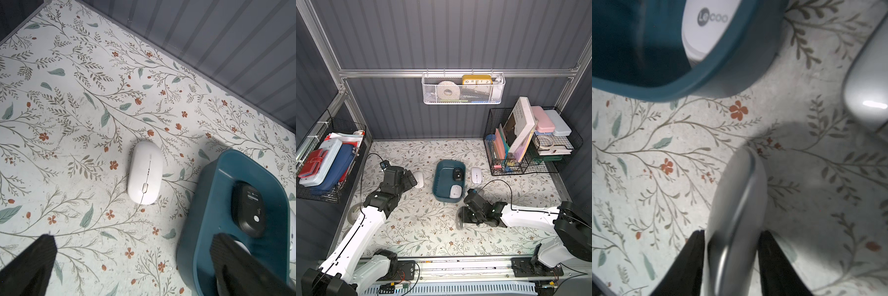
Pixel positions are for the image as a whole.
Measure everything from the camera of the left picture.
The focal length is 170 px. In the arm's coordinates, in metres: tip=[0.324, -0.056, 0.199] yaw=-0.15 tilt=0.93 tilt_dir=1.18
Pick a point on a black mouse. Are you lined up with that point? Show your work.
Black mouse: at (249, 209)
Spot straight below the gripper: (95, 232)
Error right in the picture ≈ 0.282 m
Error up in the picture ≈ 0.034 m
Picture right, in the arm's axes = (cos(yaw), sin(yaw)) = (cos(-0.15), sin(-0.15)) = (0.989, -0.149)
Picture up, in the arm's axes = (-sin(yaw), cos(yaw)) = (0.149, 0.989)
Move = error right × picture right + error up × picture up = 0.282 × (0.989, -0.149) + 0.034 × (0.149, 0.989) = (0.284, -0.008) m
Target = tip + move = (0.324, -0.056) + (0.284, -0.008) = (0.608, -0.064) m
Length of the move = √(0.284² + (-0.008)²) = 0.284 m
Lined up (within 0.02 m)? 0.284 ≥ 0.02, so no
